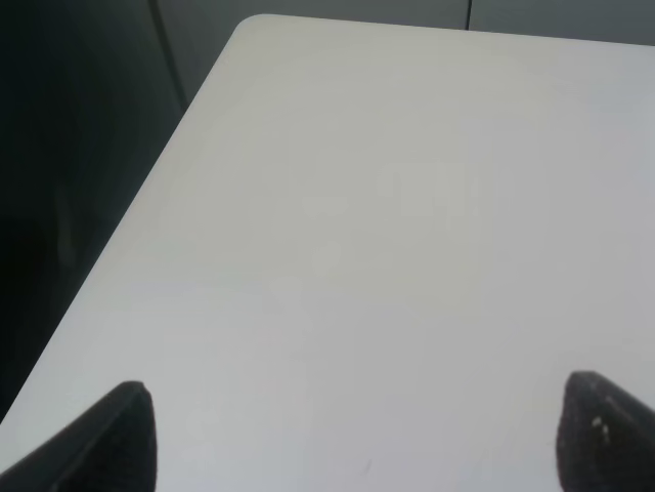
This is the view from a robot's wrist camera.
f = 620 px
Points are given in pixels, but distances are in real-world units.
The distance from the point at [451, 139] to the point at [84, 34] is 56.9 centimetres.
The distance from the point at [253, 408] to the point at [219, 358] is 4.4 centimetres.
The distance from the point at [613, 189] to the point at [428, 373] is 23.0 centimetres.
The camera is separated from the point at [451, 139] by 54.8 centimetres.
